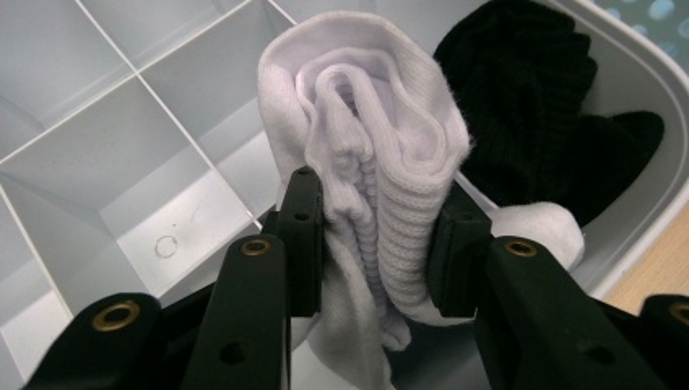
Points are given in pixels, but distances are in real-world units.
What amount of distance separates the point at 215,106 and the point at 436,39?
11.4 centimetres

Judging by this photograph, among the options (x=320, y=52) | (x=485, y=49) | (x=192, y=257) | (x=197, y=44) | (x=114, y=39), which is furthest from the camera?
(x=114, y=39)

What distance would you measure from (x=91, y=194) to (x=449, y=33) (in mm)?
171

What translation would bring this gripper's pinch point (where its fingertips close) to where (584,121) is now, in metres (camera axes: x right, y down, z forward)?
(0.072, -0.027, 0.008)

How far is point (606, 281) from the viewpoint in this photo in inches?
3.30

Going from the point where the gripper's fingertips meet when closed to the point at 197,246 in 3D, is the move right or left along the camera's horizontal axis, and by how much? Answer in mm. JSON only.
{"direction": "left", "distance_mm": 80}

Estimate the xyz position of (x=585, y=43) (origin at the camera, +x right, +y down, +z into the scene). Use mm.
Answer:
(73, -46, 106)

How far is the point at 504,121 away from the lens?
11.0cm

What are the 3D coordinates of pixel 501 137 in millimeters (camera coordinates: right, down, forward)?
(49, -18, 110)

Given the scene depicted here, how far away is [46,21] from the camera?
169 mm

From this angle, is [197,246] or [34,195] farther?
[197,246]

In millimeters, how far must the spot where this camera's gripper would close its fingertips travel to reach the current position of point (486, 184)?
37

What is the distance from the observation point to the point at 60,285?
0.11 meters

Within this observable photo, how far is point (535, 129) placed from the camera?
108 millimetres

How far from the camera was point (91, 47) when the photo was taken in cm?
18.8

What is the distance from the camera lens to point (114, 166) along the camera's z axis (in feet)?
0.53

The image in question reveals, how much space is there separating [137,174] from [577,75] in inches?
7.49

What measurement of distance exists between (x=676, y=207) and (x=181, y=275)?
16.9cm

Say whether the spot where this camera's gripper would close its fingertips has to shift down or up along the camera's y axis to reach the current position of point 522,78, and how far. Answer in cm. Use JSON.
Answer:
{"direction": "up", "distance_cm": 3.6}

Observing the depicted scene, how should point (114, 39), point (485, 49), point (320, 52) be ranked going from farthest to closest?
point (114, 39) → point (485, 49) → point (320, 52)

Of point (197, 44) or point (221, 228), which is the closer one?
point (197, 44)

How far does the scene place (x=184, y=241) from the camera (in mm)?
170

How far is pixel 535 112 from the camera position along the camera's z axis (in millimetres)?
104

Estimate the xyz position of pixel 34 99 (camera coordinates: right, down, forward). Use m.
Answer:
(-0.165, -0.051, 0.187)

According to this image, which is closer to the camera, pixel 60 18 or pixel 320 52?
pixel 320 52

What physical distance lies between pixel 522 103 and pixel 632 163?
1.52 inches

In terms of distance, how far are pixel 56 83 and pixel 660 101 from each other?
0.27 meters
